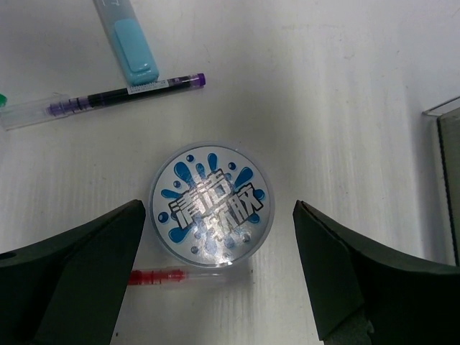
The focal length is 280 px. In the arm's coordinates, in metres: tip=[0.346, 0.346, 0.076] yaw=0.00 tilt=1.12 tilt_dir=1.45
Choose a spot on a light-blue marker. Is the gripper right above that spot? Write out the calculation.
Light-blue marker: pixel (117, 14)
Going straight down, the gripper lands at: (218, 208)
Gap right in the image ≈ -0.069 m
Gap up in the image ≈ 0.144 m
Image right, in the arm's axes = (cos(yaw), sin(yaw)) = (cos(0.00), sin(0.00)) = (1.000, 0.000)
Image up, in the arm's axes = (-sin(yaw), cos(yaw)) = (0.000, 1.000)
Move = gap right × image right + gap up × image up = -0.069 × (1.000, 0.000) + 0.144 × (0.000, 1.000) = (-0.069, 0.144) m
New position = tip + move = (0.346, 0.346) + (-0.069, 0.144) = (0.277, 0.490) m
Length of the move = √((-0.069)² + 0.144²) = 0.160 m
Lined up (within 0.02 m)? 0.160 ≥ 0.02, so no
